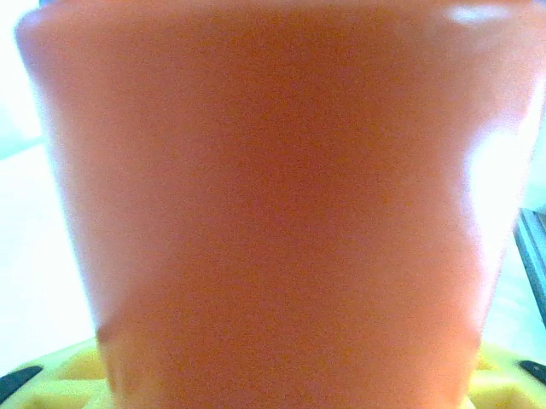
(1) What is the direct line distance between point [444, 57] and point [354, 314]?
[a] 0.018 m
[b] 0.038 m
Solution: [b]
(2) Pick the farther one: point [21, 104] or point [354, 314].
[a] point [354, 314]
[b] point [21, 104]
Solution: [b]
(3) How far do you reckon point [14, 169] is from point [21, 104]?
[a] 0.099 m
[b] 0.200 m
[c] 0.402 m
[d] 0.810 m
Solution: [a]
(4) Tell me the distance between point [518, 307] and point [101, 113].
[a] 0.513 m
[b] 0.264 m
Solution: [a]
